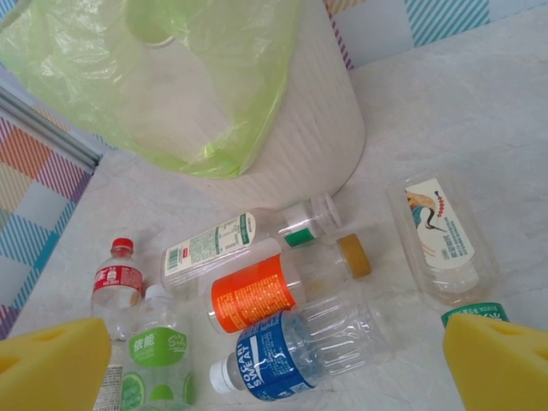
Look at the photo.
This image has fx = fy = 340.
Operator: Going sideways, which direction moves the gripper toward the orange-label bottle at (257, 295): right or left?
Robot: left
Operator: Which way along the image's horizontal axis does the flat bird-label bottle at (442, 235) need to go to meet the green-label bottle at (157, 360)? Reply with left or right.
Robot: left
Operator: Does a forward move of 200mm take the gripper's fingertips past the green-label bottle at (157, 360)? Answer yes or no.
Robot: Yes.
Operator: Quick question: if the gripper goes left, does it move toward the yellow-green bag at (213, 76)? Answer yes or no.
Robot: Yes.
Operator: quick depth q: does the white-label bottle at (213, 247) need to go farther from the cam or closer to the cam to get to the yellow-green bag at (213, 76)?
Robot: closer
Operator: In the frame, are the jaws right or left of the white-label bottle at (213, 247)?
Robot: right
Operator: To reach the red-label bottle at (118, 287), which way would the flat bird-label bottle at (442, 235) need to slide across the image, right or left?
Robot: left
